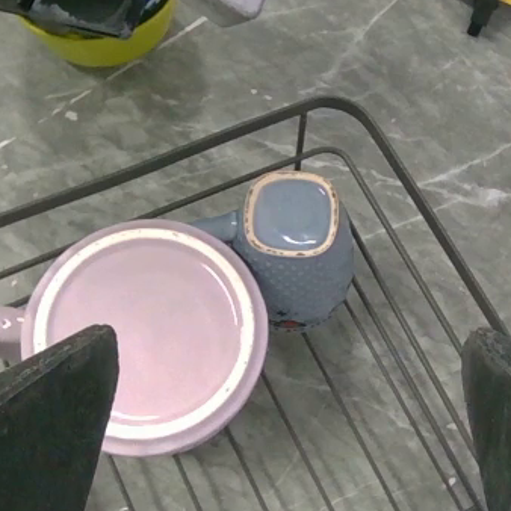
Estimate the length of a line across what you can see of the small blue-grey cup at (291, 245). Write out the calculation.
Real span ~ 5.0 cm
Edges: (254, 275), (342, 207)
Apparent span = sqrt((342 - 254)**2 + (275 - 207)**2) = 111 px
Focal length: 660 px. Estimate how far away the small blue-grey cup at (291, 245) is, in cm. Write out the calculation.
Depth = focal length * real span / apparent span = 660 * 5.0 / 111 = 29.7 cm
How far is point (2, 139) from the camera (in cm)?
42.0
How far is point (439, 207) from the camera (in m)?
0.43
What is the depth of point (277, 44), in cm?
46.7
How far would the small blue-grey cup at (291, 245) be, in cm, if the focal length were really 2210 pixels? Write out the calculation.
Depth = focal length * real span / apparent span = 2210 * 5.0 / 111 = 99.5 cm
